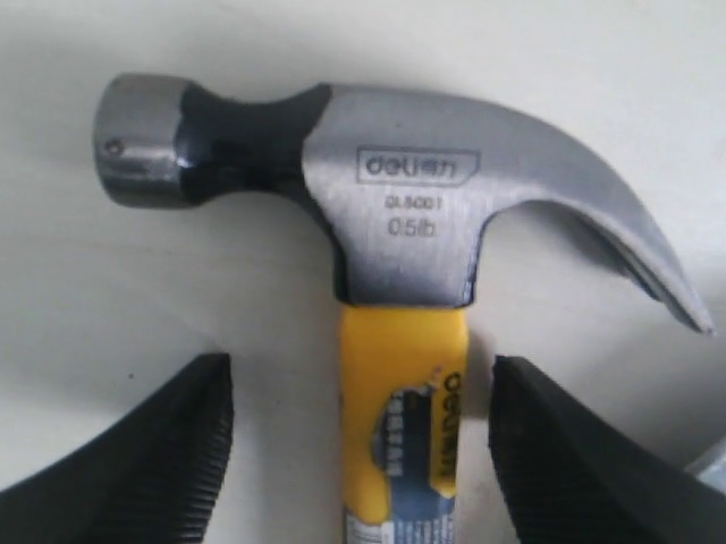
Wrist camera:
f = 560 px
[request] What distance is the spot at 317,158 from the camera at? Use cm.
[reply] Roughly 8.9 cm.
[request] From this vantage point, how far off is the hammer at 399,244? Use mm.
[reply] Somewhere near 94 mm.
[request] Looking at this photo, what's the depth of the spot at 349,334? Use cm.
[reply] It's 10.2 cm away.
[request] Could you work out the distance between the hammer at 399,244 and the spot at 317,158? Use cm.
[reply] About 2.0 cm apart.
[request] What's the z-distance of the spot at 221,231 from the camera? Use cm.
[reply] Approximately 11.6 cm.
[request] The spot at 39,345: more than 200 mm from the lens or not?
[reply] no
